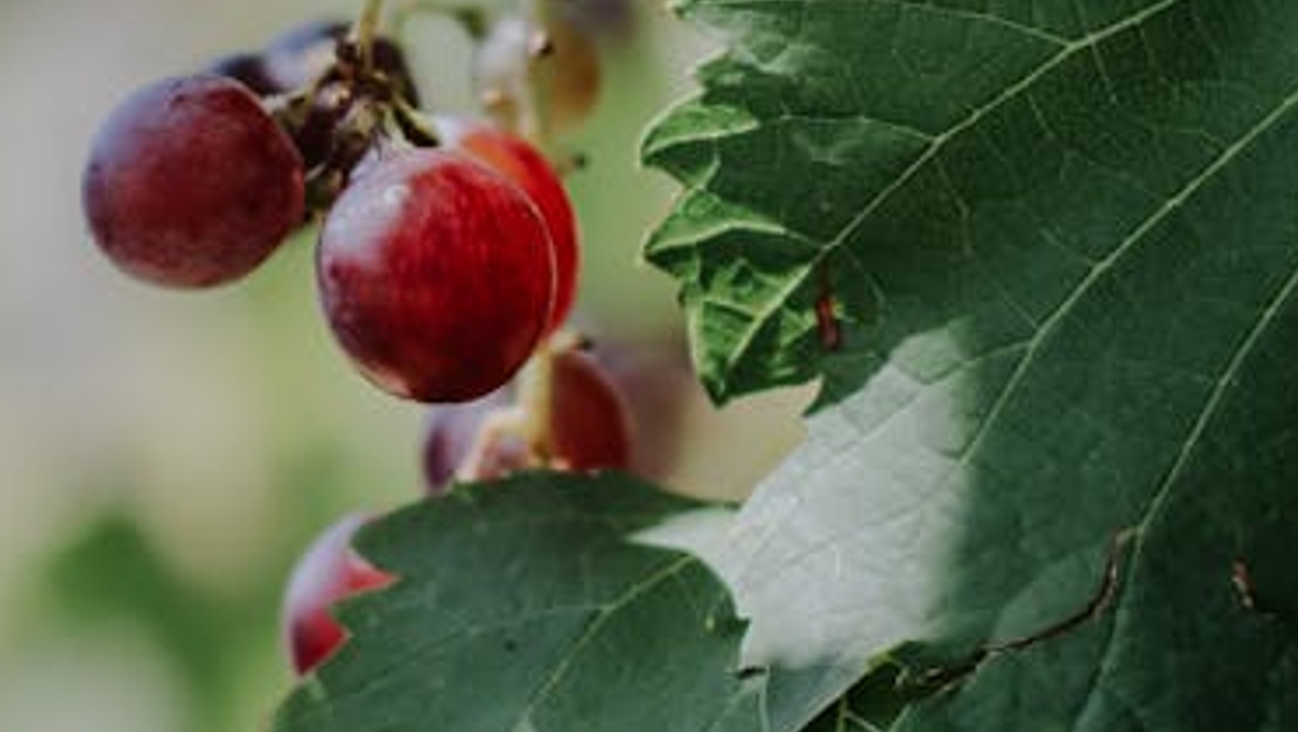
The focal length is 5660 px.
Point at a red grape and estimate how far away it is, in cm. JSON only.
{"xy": [435, 274], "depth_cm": 35.7}
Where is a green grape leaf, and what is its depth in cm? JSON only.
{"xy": [1208, 197], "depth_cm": 33.7}
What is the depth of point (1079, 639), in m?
0.33
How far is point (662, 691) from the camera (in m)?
0.35
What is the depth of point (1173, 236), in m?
0.34
